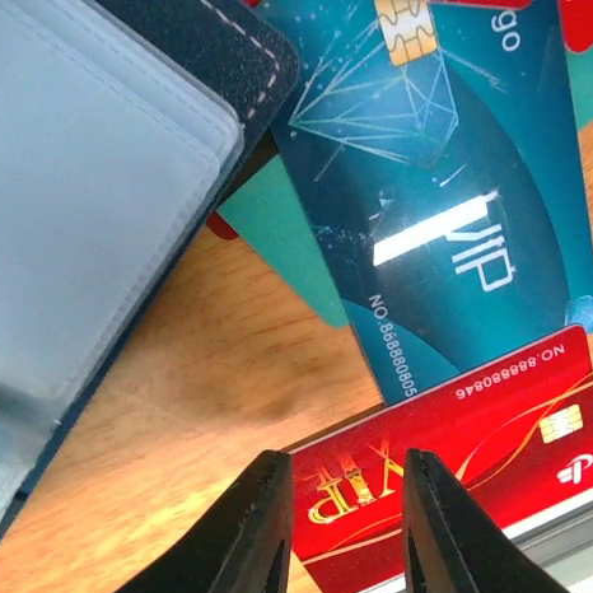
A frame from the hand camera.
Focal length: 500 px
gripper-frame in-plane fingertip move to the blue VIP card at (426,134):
1.4cm to the right, 6.0cm up
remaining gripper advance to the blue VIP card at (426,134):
2.4cm
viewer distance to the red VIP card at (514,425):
12.2cm
